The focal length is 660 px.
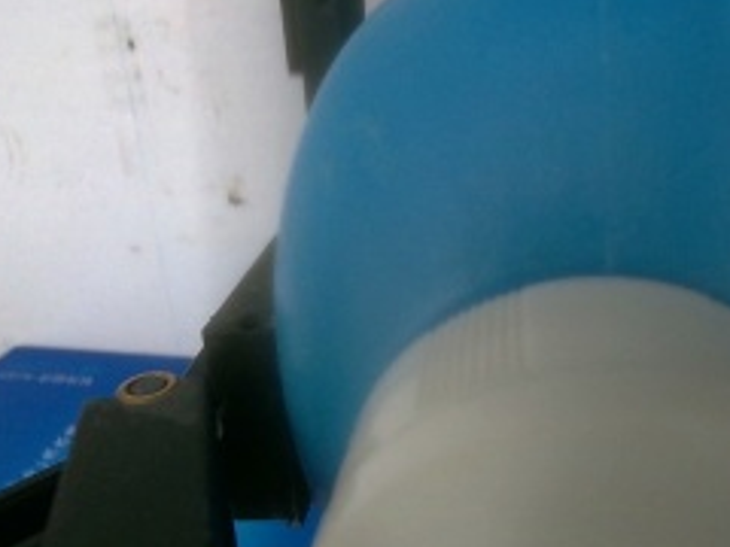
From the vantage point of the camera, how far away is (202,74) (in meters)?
0.281

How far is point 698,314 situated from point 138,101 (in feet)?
0.905

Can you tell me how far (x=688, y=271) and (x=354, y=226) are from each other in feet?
0.131

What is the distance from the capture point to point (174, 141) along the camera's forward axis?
297 mm

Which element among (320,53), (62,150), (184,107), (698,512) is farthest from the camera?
(62,150)

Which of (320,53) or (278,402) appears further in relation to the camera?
(320,53)

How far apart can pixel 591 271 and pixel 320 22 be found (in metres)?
0.071

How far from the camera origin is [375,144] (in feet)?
0.264

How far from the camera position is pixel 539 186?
0.073 metres

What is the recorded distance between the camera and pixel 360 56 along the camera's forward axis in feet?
0.277

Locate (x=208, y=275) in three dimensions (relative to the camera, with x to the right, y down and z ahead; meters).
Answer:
(-0.072, 0.000, 0.323)

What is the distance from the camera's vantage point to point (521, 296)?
0.218 ft

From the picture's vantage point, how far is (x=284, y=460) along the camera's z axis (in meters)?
0.098

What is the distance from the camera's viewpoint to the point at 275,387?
3.77 inches

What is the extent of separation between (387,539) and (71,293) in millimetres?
323

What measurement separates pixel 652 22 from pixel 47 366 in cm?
33.8

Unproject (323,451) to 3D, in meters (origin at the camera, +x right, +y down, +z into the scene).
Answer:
(-0.005, 0.023, 0.090)

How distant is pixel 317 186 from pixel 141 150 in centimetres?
23.9

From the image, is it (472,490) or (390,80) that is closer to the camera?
(472,490)

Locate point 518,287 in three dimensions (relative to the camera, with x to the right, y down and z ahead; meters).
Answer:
(0.017, 0.002, 0.072)

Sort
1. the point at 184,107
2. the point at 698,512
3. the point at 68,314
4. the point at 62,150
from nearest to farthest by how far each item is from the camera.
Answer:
the point at 698,512 → the point at 184,107 → the point at 62,150 → the point at 68,314

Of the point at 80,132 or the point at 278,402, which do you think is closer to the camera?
the point at 278,402

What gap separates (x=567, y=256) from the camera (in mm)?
71
